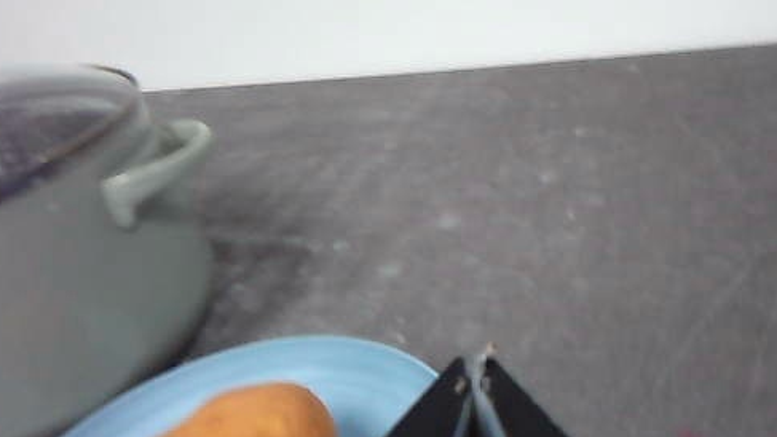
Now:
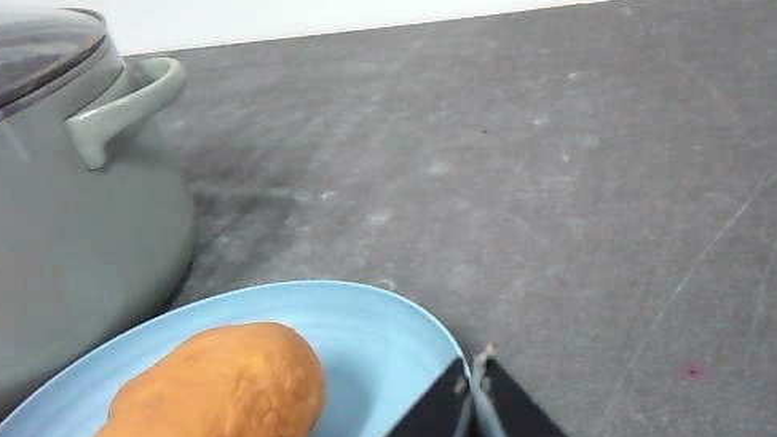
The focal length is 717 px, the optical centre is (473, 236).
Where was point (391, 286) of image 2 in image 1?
[401, 341]
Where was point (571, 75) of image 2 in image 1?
[579, 131]
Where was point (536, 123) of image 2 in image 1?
[544, 179]
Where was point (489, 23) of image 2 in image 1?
[498, 74]
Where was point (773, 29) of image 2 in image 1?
[773, 92]
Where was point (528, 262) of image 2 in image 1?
[534, 322]
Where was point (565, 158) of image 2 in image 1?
[571, 216]
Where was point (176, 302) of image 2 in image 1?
[192, 351]
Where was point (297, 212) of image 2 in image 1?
[310, 262]
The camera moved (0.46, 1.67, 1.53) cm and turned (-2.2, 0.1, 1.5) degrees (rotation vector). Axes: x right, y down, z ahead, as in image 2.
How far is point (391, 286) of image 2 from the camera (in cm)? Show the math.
In image 1: (401, 341)
Lens distortion: small
Without the rotation = (401, 341) rotated by (2.2, -0.1, -1.5) degrees = (402, 315)
Disparity in y = 315 - 286 = 29 px
Pixels from centre = 315 - 236 = 79 px
Depth = (focal length * move down - pixels from centre * move ahead) / disparity = (717 * 1.67 - 79 * 1.53) / 29 = (1197.39 - 120.87) / 29 = 1076.52 / 29 = 37.1 cm
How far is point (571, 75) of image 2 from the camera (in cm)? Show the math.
In image 1: (579, 131)
Lens distortion: small
Without the rotation = (579, 131) rotated by (2.2, -0.1, -1.5) degrees = (575, 100)
Disparity in y = 100 - 75 = 25 px
Pixels from centre = 100 - 236 = -136 px
Depth = (focal length * move down - pixels from centre * move ahead) / disparity = (717 * 1.67 - (-136) * 1.53) / 25 = (1197.39 - (-208.08)) / 25 = 1405.47 / 25 = 56.2 cm
